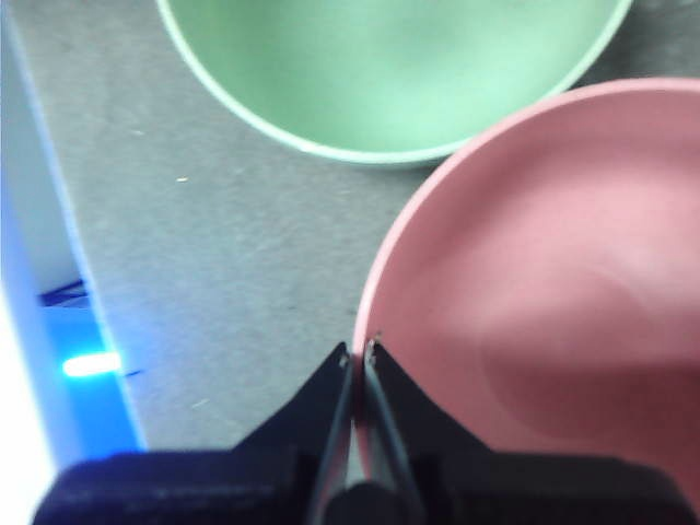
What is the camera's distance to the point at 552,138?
0.13 meters

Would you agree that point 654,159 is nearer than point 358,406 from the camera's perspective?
No

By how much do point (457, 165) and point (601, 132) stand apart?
0.04m

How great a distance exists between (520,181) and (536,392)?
0.08 m

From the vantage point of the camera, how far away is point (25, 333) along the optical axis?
0.23m

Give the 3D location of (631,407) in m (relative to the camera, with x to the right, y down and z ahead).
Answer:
(0.092, 0.049, 0.166)

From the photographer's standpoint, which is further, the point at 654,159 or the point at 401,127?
the point at 401,127

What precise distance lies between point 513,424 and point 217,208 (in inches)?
5.84

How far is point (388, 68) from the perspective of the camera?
8.19 inches

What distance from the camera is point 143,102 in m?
0.22

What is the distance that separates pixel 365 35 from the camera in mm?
210

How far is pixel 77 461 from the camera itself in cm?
23.5

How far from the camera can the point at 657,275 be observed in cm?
16.3

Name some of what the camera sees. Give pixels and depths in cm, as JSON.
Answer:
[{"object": "red bowl", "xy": [547, 296], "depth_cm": 17.2}]

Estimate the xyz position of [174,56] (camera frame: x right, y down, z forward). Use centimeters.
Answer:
(-8.2, -9.1, 22.1)

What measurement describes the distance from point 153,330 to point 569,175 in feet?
0.58

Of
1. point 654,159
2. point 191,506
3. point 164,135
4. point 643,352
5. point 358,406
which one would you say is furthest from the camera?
point 164,135

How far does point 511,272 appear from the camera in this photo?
171 millimetres
